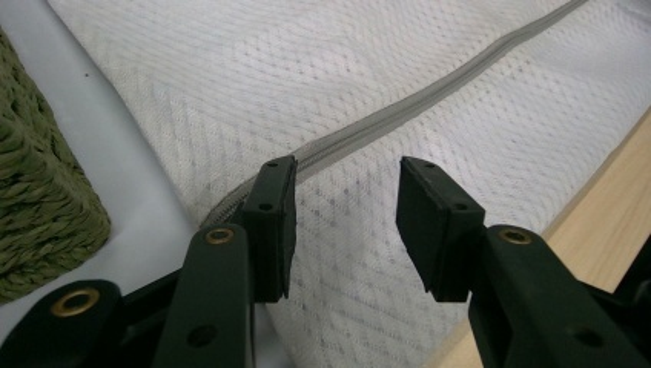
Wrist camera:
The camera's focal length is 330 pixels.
### How far is the zipper located at column 429, row 95 to pixel column 8, row 105? Tell me briefly.
It's about 161 mm.

### How much extra distance from the camera does pixel column 60, row 273 have compared with pixel column 140, row 298? Tell me briefly.
I'd say 41 mm.

### What's the camera depth reading for the zipper located at column 429, row 95? Tell me briefly.
The zipper located at column 429, row 95 sits about 173 mm away.

### Determine whether pixel column 449, row 128 is positioned at a distance of less than 100 mm from the camera. Reply YES or NO.
NO

### How far does pixel column 332, row 229 lie from the point of view of this shot? Tell me briefly.
Close to 129 mm.

### Is distance camera to pixel column 105, row 200 smaller than 60 mm? Reply YES or NO.
NO

